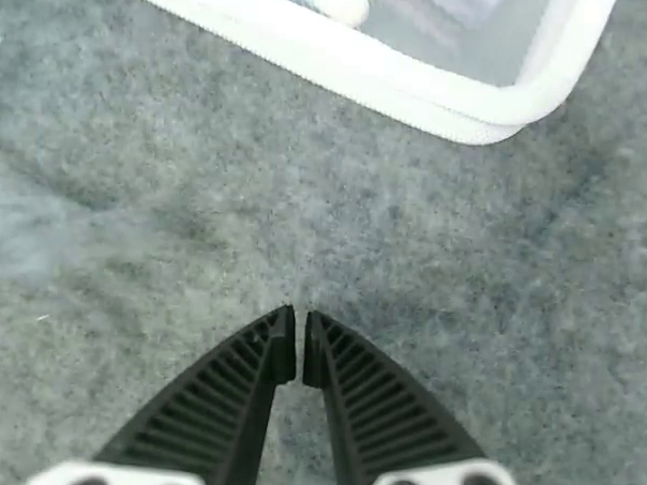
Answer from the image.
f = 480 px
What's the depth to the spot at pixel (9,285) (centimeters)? 13.5
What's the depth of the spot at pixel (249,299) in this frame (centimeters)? 13.8
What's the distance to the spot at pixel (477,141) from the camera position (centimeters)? 15.1
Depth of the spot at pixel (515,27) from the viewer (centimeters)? 15.8
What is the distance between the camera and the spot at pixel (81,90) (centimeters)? 14.5
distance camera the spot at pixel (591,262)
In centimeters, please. 14.8
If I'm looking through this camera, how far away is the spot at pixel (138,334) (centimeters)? 13.5
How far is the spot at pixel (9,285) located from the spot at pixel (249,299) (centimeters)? 6.5
